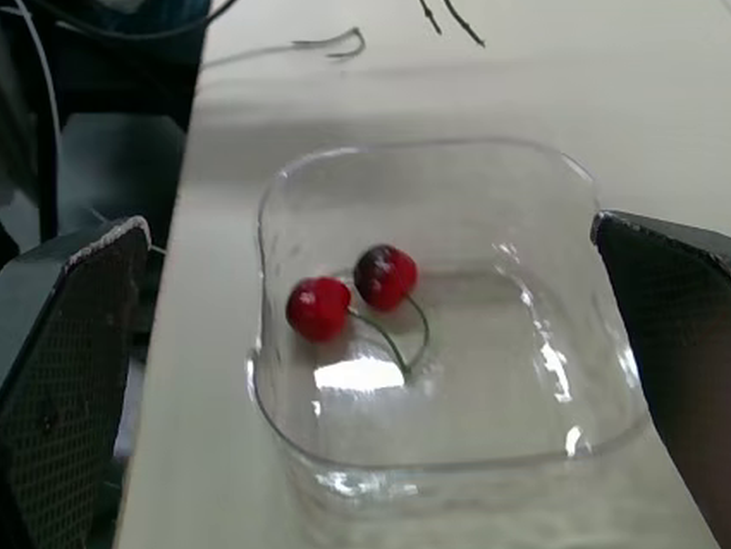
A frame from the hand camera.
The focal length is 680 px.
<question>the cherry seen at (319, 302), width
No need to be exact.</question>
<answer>3 cm</answer>
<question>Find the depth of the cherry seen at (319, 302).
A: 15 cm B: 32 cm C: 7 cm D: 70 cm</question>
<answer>B</answer>
